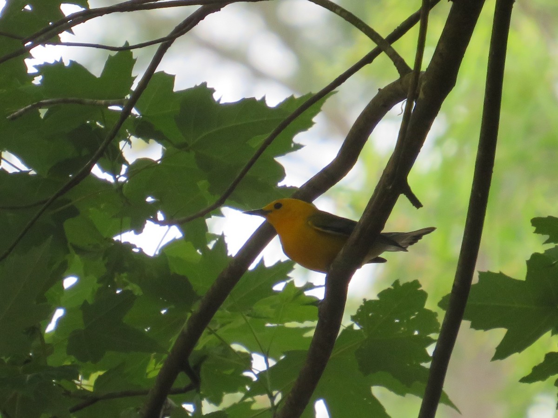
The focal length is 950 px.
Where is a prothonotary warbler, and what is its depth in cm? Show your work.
Pixel: (324, 234)
Edges: (243, 212), (429, 232)
Apparent size = sqrt((429 - 243)^2 + (232 - 212)^2) = 187 px
Real size: about 14.4 cm
Depth = focal length * real size / apparent size = 950 * 14.4 / 187 = 73.2 cm
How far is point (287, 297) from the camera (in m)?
0.64
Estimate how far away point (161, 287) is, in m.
0.60
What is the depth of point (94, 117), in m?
0.61
